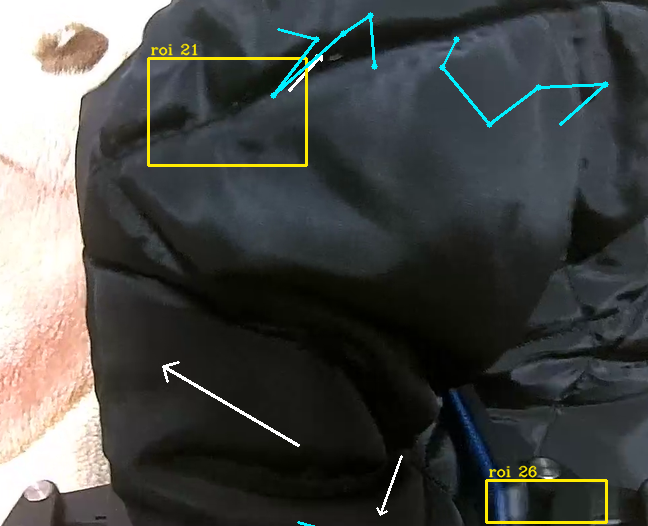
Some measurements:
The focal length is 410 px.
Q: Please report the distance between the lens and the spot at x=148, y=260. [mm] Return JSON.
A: {"answer_mm": 63}
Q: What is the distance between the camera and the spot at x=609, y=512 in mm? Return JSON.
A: {"answer_mm": 57}
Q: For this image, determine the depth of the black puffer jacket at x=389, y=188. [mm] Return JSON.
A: {"answer_mm": 56}
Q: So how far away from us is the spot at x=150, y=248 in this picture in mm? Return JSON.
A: {"answer_mm": 62}
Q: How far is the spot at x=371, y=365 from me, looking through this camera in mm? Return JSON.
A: {"answer_mm": 68}
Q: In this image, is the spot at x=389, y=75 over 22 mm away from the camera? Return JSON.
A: {"answer": true}
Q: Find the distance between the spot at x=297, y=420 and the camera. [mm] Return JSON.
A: {"answer_mm": 63}
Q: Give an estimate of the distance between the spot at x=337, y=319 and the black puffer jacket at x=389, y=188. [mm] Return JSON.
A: {"answer_mm": 22}
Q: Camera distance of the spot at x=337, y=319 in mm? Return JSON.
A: {"answer_mm": 64}
